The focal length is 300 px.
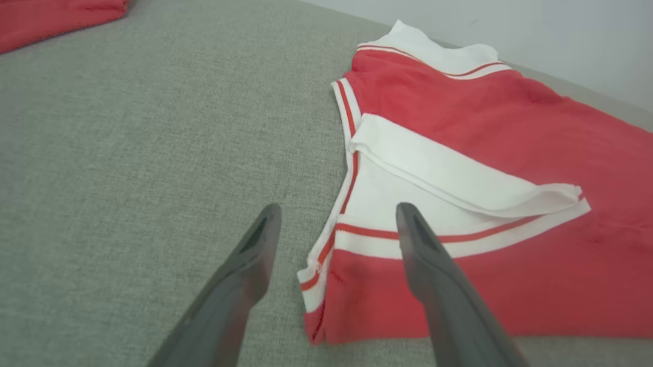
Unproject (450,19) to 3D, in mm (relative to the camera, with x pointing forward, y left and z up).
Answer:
(538, -225, 298)

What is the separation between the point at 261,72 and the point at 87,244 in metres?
0.15

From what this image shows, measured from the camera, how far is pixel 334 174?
173mm

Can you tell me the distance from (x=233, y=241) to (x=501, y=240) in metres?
0.14

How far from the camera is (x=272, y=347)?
4.59 inches

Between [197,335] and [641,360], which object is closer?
[197,335]

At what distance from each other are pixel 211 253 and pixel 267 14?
0.26 meters

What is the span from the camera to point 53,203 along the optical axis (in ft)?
0.43

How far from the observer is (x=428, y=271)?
7.7 centimetres

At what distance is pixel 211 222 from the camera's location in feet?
0.47

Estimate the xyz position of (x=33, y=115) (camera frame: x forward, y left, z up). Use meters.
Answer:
(0.159, 0.161, 0.037)

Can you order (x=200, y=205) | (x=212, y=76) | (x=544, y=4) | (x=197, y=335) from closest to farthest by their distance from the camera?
(x=197, y=335) < (x=200, y=205) < (x=212, y=76) < (x=544, y=4)

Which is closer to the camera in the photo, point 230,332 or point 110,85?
point 230,332

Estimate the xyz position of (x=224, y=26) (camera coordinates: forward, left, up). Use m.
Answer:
(0.260, 0.088, 0.135)

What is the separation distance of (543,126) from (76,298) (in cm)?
34.4

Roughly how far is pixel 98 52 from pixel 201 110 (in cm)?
9.4

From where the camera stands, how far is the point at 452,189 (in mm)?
168

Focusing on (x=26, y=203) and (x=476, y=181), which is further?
(x=476, y=181)

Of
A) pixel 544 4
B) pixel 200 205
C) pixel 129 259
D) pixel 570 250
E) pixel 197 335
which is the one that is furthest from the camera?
pixel 544 4

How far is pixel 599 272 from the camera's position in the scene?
0.16 metres

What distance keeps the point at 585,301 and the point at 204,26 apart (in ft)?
1.10

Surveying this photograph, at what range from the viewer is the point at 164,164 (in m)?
0.16

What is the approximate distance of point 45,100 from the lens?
0.550 feet
